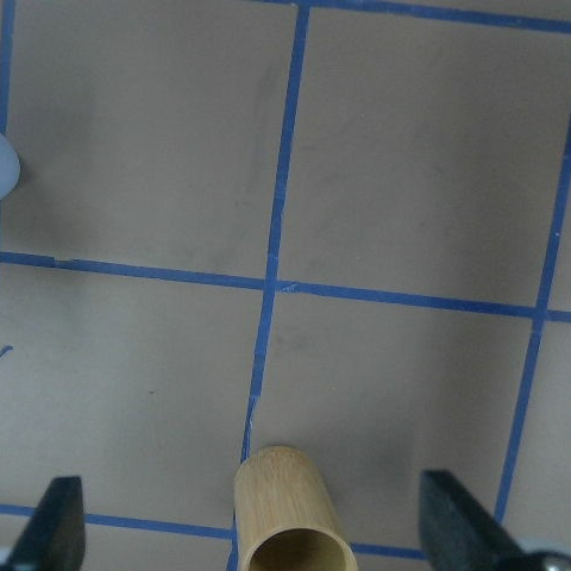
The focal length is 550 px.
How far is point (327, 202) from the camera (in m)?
0.473
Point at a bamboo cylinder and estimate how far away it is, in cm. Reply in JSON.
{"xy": [288, 524], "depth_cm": 37.9}
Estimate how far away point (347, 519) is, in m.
0.512
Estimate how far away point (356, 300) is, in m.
0.484
